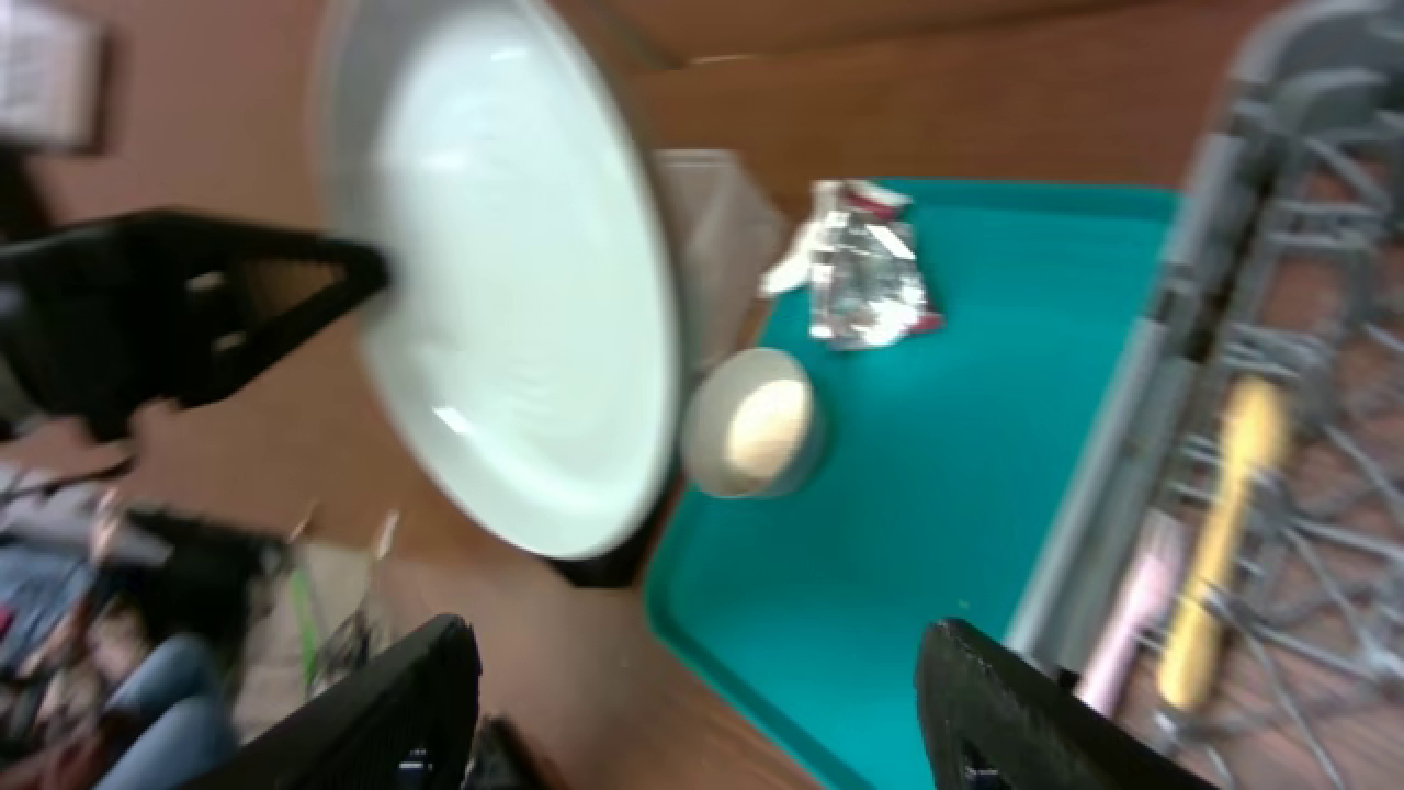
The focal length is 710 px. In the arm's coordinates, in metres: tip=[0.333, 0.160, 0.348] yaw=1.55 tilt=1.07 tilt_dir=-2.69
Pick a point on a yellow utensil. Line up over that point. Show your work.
Yellow utensil: pixel (1255, 431)
Where the gripper would land: (1167, 728)
Error right in the picture ≈ 0.071 m
Error up in the picture ≈ 0.124 m
Picture right, in the arm's axes = (cos(yaw), sin(yaw)) = (cos(1.55), sin(1.55)) = (0.021, 1.000)
Picture up, in the arm's axes = (-sin(yaw), cos(yaw)) = (-1.000, 0.021)
Move = error right × picture right + error up × picture up = 0.071 × (0.021, 1.000) + 0.124 × (-1.000, 0.021) = (-0.123, 0.074) m
New position = tip + move = (0.333, 0.160) + (-0.123, 0.074) = (0.210, 0.234) m
Distance to move = √((-0.123)² + 0.074²) = 0.144 m
Lined up before moving (within 0.02 m)? 0.144 ≥ 0.02, so no
